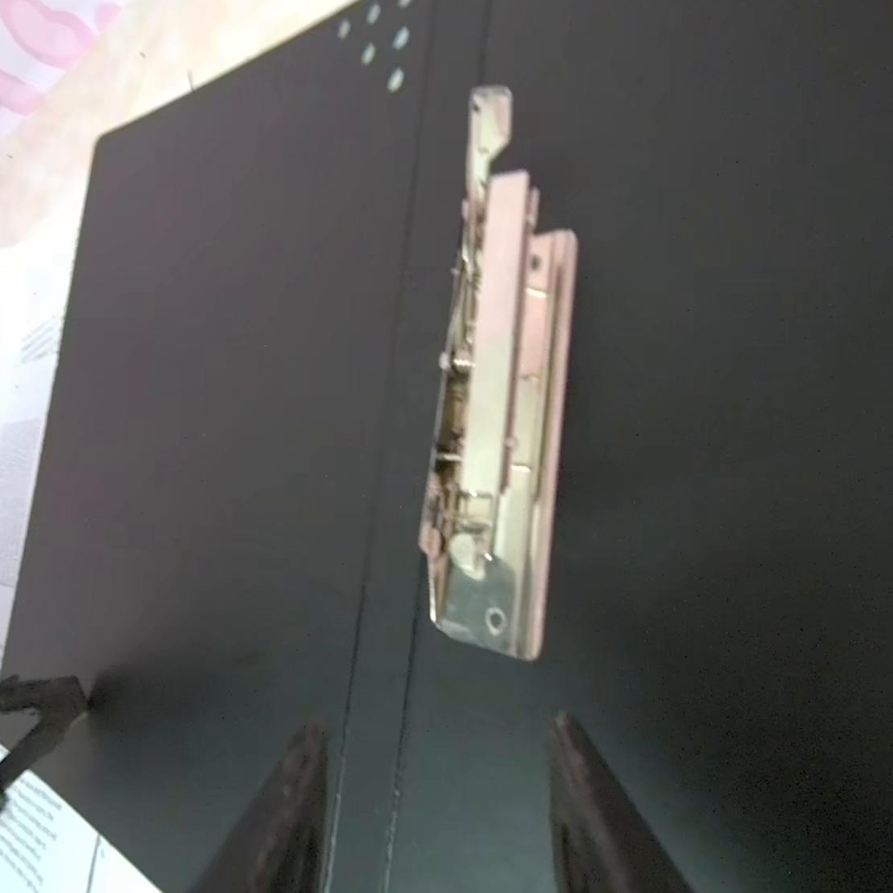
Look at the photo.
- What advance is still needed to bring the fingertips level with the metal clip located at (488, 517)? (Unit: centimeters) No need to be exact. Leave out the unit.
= 5
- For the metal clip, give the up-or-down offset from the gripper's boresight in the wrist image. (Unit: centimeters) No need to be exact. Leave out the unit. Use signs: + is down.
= -1
